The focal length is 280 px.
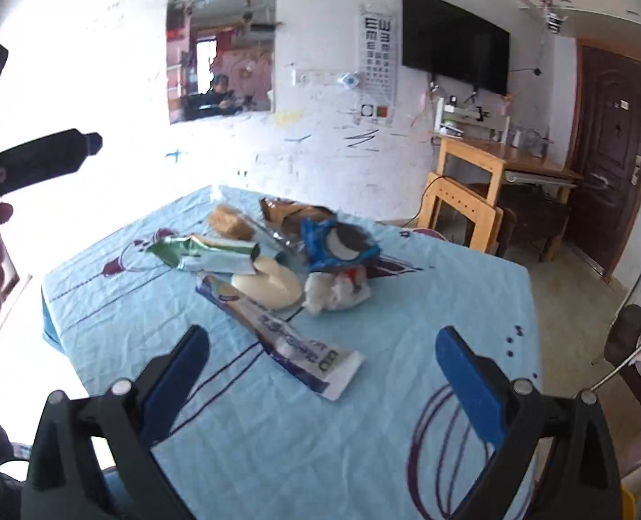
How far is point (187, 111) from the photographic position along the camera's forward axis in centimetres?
118.6

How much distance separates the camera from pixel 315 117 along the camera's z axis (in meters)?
1.384

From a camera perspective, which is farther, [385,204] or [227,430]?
[385,204]

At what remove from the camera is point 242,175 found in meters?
1.466

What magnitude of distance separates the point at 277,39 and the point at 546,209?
1846 mm

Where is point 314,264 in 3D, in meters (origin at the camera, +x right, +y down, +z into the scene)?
(-0.005, 0.004, 0.211)

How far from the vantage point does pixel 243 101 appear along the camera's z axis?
1.245m

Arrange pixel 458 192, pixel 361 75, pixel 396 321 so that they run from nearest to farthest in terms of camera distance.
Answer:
pixel 396 321
pixel 361 75
pixel 458 192

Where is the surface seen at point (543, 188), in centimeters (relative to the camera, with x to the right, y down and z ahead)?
(177.3, -55.9, 161.2)

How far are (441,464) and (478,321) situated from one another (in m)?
0.146

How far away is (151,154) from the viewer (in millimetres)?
1246

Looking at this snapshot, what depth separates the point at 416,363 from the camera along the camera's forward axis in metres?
0.195

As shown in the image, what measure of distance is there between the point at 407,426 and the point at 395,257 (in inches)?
7.96

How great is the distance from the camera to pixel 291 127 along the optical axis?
138.3cm

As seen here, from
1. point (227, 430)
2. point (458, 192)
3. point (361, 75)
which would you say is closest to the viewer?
point (227, 430)

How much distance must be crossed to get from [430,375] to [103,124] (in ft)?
5.767

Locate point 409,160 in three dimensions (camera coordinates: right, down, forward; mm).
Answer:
(574, -643, 1641)

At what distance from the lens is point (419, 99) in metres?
1.420

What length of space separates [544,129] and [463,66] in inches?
48.79

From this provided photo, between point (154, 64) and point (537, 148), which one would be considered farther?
point (537, 148)

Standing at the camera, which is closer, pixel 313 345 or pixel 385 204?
pixel 313 345

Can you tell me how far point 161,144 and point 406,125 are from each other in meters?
1.446

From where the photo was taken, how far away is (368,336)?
219 millimetres
